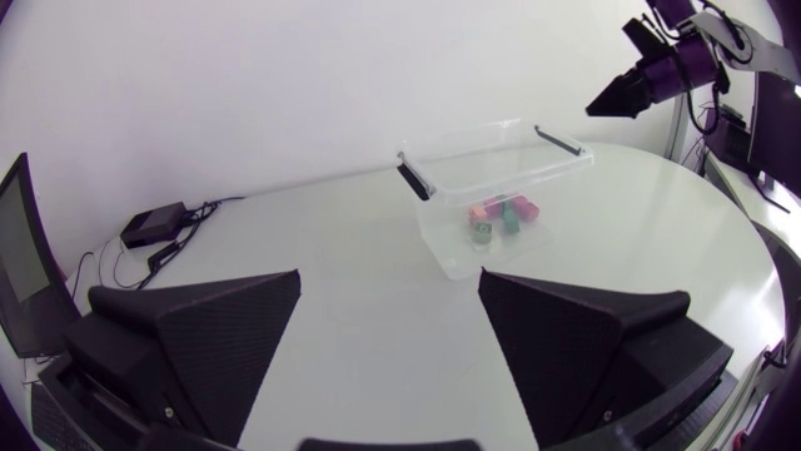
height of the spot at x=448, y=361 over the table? about 0.0 inches
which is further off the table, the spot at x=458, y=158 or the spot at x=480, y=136 the spot at x=480, y=136
